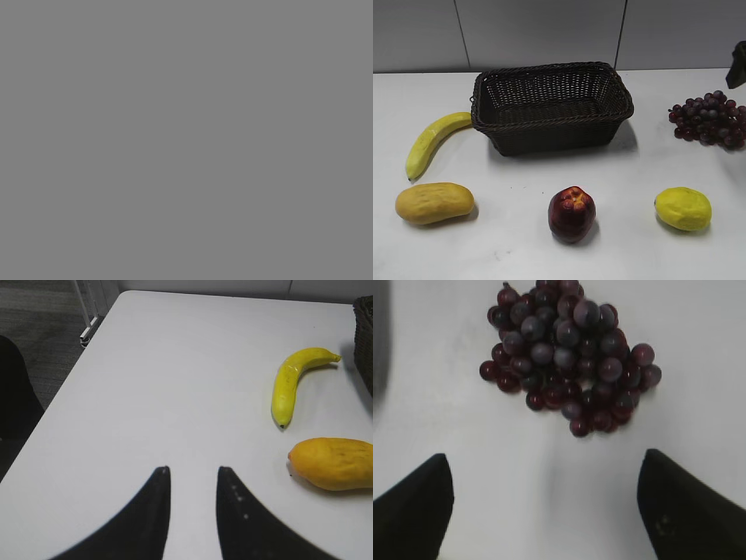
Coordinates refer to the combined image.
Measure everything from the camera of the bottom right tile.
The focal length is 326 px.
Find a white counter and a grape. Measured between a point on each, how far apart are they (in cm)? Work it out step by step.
White counter: pixel (711, 343), depth: about 28.3 cm
Grape: pixel (567, 350), depth: about 23.9 cm
Difference in the image plane: about 12.6 cm
Depth difference = 28.3 - 23.9 = 4.4 cm
Straight-line distance = sqrt(difference in the image plane^2 + depth difference^2) = sqrt(12.6^2 + 4.4^2) = 13.3 cm
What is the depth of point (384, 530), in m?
0.074
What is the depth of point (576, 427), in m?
0.264
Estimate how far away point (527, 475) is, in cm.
27.1
